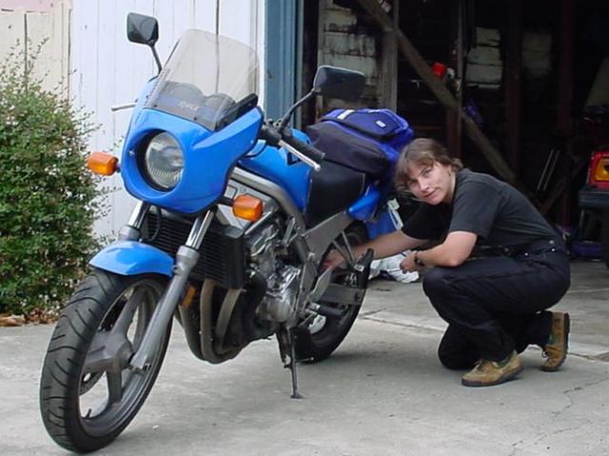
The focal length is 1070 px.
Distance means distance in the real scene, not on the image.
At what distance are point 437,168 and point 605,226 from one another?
2462mm

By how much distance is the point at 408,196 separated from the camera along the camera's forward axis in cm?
512

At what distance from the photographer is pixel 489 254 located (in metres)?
4.81

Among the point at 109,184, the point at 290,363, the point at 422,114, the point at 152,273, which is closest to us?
the point at 152,273

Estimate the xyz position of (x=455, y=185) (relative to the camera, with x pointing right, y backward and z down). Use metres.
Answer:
(0.67, -4.73, -0.19)

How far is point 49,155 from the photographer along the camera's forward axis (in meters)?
6.41

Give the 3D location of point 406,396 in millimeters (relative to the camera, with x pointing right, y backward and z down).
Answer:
(443, -4633, 729)

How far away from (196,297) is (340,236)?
99cm

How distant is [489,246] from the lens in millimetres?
4805

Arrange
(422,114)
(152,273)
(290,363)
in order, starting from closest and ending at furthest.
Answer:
(152,273), (290,363), (422,114)

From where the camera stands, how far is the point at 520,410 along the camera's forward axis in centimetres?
437

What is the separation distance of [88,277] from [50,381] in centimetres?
40

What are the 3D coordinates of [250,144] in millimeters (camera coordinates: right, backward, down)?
(-197, -3928, -307)

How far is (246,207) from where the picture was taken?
3875 mm

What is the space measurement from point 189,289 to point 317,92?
2.96 ft

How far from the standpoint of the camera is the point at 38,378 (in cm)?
501

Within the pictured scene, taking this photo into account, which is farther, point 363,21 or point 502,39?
point 502,39

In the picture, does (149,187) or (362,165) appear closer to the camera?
(149,187)

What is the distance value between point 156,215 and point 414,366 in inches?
68.5

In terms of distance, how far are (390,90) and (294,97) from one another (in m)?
1.98

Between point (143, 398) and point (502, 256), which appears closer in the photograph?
point (143, 398)

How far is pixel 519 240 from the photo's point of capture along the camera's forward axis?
4.80m

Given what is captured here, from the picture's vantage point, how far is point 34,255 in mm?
6434
